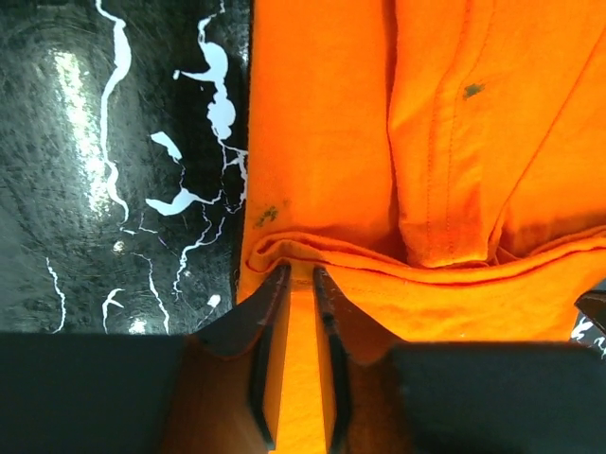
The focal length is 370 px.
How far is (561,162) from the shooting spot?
0.166 m

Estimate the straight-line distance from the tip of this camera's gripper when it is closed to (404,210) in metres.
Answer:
0.051

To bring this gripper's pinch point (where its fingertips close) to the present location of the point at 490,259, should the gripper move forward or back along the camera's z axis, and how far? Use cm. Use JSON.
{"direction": "forward", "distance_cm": 2.9}

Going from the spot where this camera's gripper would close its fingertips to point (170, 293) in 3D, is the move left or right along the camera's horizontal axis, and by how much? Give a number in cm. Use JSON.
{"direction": "left", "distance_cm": 5.1}

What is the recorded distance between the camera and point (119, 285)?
13.8 cm

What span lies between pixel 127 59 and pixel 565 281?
237 millimetres

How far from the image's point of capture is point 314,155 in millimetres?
131

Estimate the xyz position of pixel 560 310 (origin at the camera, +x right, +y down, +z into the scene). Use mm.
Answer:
(160, 50, 229)

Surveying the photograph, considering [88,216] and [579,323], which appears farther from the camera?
[579,323]

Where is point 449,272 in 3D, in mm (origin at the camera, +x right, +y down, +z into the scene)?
(67, 20, 170)

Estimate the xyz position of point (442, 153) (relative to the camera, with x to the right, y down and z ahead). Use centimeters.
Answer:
(5.3, -3.0, 14.1)

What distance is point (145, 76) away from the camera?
0.346 ft

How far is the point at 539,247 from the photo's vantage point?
0.188 m

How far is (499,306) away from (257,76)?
179 mm

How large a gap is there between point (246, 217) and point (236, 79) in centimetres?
4.7

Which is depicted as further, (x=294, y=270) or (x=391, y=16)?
(x=294, y=270)

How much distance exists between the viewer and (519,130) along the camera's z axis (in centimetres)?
14.9

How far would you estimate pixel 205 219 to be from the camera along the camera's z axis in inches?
5.29

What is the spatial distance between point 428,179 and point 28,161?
0.136m

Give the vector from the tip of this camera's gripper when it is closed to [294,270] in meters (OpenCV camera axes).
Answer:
(-0.002, -0.003, 0.002)

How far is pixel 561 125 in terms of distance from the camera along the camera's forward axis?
0.155 metres

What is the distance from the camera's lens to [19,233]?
0.387 ft

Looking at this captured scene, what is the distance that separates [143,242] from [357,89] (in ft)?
0.302

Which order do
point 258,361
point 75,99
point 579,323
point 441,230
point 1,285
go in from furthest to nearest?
point 579,323
point 441,230
point 1,285
point 75,99
point 258,361

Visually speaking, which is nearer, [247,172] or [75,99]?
[75,99]

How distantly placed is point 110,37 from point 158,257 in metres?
0.073

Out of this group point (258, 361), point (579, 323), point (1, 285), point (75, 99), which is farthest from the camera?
point (579, 323)
